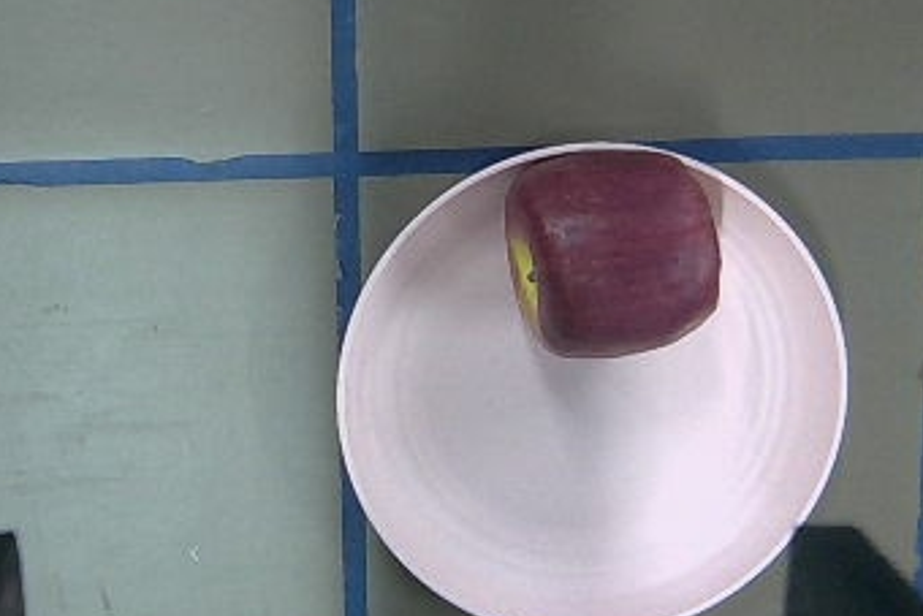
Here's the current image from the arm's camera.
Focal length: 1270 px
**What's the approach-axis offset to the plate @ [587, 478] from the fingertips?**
13.7 in

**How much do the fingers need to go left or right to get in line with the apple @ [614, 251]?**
right 3.4 in

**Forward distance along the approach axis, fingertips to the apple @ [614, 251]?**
10.9 in

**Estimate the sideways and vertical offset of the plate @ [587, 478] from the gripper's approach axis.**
right 3.7 in, then down 5.0 in

